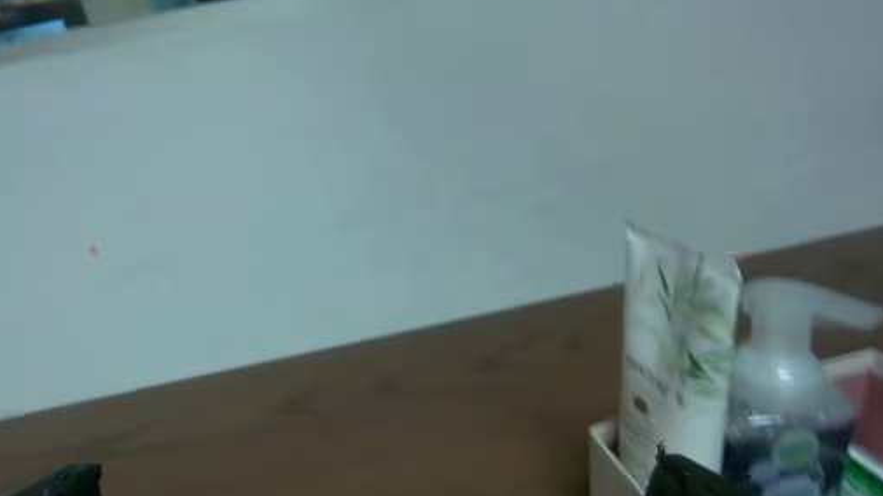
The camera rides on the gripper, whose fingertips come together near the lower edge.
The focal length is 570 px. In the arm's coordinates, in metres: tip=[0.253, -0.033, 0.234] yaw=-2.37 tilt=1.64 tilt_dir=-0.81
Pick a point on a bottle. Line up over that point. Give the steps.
Bottle: at (792, 416)
Where the gripper would land: below the image
Error right in the image ≈ 0.204 m
Error up in the image ≈ 0.168 m
Image right, in the arm's axes = (cos(yaw), sin(yaw)) = (cos(-2.37), sin(-2.37)) = (-0.717, -0.697)
Image up, in the arm's axes = (-sin(yaw), cos(yaw)) = (0.697, -0.717)
Move = error right * image right + error up * image up = 0.204 * (-0.717, -0.697) + 0.168 * (0.697, -0.717) = (-0.029, -0.263) m
Goal = tip + move = (0.253, -0.033) + (-0.029, -0.263) = (0.224, -0.296) m
Distance to move = sqrt((-0.029)^2 + (-0.263)^2) = 0.265 m
Lined up before moving (within 0.02 m)? 0.265 >= 0.02, so no
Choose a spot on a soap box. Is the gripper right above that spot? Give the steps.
Soap box: at (868, 372)
Where the gripper would land: below the image
Error right in the image ≈ 0.288 m
Error up in the image ≈ 0.222 m
Image right, in the arm's axes = (cos(yaw), sin(yaw)) = (cos(-2.37), sin(-2.37)) = (-0.717, -0.697)
Image up, in the arm's axes = (-sin(yaw), cos(yaw)) = (0.697, -0.717)
Move = error right * image right + error up * image up = 0.288 * (-0.717, -0.697) + 0.222 * (0.697, -0.717) = (-0.052, -0.360) m
Goal = tip + move = (0.253, -0.033) + (-0.052, -0.360) = (0.201, -0.393) m
Distance to move = sqrt((-0.052)^2 + (-0.360)^2) = 0.364 m
Lined up (within 0.02 m)? 0.364 >= 0.02, so no
